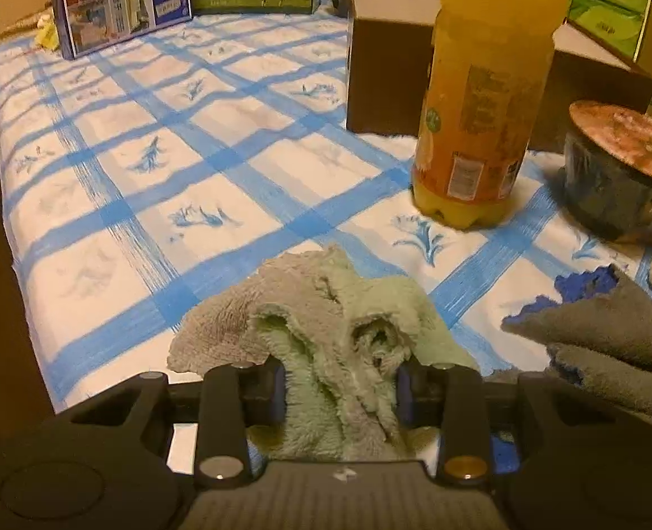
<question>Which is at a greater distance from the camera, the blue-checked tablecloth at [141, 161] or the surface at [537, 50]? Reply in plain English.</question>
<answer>Farther: the blue-checked tablecloth at [141, 161]</answer>
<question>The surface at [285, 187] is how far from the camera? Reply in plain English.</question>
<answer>Maybe 33.5 cm.</answer>
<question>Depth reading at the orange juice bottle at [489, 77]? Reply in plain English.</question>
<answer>I'd say 22.5 cm.</answer>
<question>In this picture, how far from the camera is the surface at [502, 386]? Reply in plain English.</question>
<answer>It's roughly 9.1 cm from the lens.</answer>
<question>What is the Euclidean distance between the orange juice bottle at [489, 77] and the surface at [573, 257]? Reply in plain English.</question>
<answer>Somewhere around 16.0 cm.</answer>
